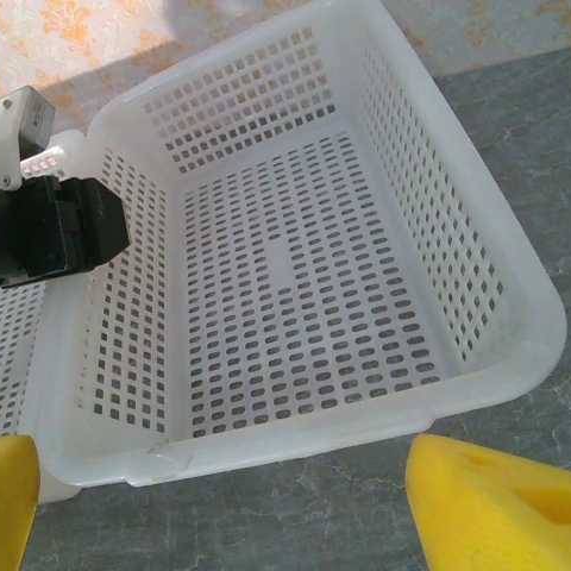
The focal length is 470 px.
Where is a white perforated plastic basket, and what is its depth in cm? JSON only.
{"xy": [331, 284], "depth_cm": 34.7}
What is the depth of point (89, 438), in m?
0.273
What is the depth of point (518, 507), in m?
0.064
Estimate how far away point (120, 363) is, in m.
0.329
